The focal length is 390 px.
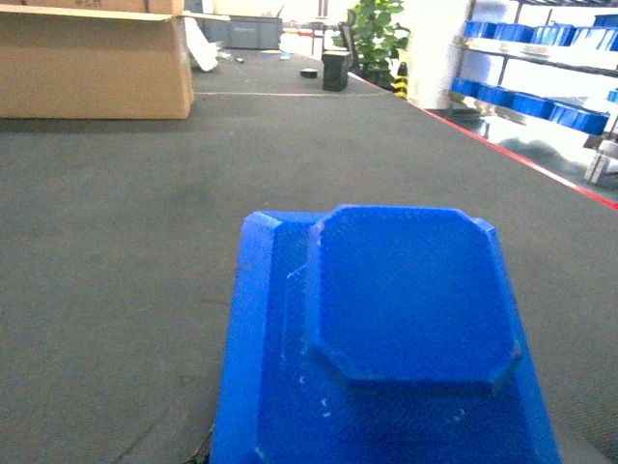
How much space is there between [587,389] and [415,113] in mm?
1083

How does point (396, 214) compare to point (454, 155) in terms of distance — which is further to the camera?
point (454, 155)

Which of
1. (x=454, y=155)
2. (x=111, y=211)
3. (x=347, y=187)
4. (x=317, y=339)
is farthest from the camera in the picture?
(x=454, y=155)

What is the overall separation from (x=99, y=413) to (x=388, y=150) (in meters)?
0.794

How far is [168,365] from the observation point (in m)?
0.348

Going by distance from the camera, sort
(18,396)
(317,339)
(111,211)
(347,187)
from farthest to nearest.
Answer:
(347,187) → (111,211) → (18,396) → (317,339)

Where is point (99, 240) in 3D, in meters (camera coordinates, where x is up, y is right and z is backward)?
(0.002, -0.292, -0.521)

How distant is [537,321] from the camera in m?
0.424

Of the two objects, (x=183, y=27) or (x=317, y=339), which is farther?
(x=183, y=27)

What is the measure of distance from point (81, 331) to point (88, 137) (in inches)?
26.57

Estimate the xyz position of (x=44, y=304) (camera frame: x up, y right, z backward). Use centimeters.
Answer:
(-6.7, -28.7, -40.7)

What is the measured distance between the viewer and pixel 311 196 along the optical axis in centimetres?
67.7

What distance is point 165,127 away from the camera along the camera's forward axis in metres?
0.992

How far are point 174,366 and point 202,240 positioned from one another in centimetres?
22.1

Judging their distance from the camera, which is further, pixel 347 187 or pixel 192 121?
pixel 192 121

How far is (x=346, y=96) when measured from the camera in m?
1.463

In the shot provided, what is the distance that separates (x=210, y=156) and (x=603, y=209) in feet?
2.512

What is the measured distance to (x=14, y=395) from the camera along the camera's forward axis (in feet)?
1.030

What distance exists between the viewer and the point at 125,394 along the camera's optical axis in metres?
0.321

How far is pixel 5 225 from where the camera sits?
0.541m

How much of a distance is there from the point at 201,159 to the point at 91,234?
1.081 ft

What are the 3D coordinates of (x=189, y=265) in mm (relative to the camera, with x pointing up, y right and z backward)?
(-29, -158, -481)

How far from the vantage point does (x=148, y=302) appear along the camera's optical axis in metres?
0.418
